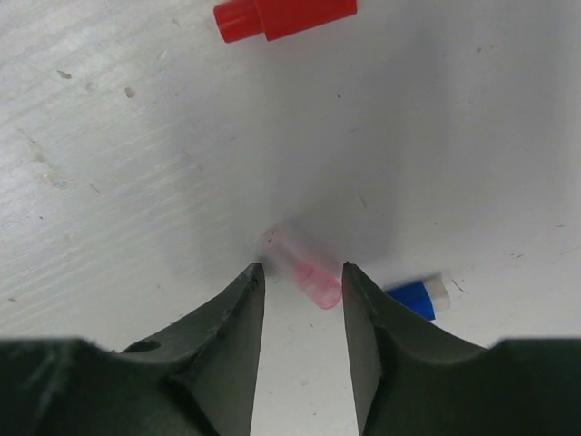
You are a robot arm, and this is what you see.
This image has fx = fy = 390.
### Please compare the surface at (31, 127) and the surface at (383, 259) and say which is nearer to the camera.
The surface at (31, 127)

### distance camera the pale pink cap at pixel (303, 265)
Around 15.5 cm

### Compute the depth of the blue cap at pixel (417, 295) in camera coordinates.
Around 15.8 cm

### Please determine how far apart the pale pink cap at pixel (303, 265) and the blue cap at pixel (417, 295) are.
Around 4.8 cm

### Which of the surface at (480, 92) or the surface at (292, 232) is the shorter distance from the camera?
The surface at (480, 92)

### Please give distance of the surface at (292, 232) from the surface at (31, 127).
Around 8.8 cm

### The surface at (87, 236) and the surface at (345, 103): which of them is farther from the lens?
The surface at (87, 236)

